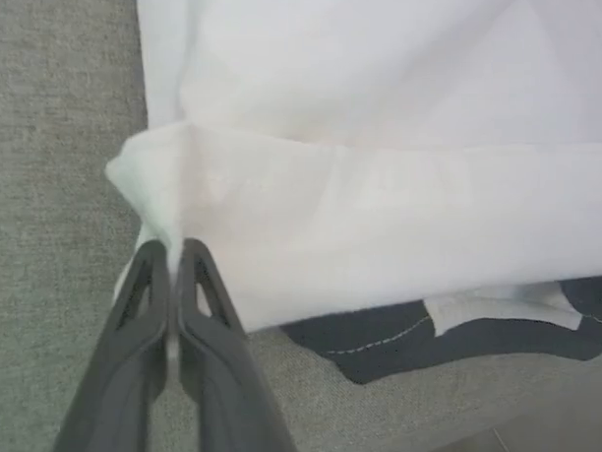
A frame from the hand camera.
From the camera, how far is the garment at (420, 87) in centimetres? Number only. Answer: 15.5
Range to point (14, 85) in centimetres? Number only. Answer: 10.6
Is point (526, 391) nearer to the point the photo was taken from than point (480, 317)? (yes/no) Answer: No
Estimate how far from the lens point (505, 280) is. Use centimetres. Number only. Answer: 17.1
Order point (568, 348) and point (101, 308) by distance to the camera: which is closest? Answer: point (101, 308)
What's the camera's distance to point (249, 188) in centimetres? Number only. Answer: 11.4
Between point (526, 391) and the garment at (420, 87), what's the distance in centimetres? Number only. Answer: 14.1
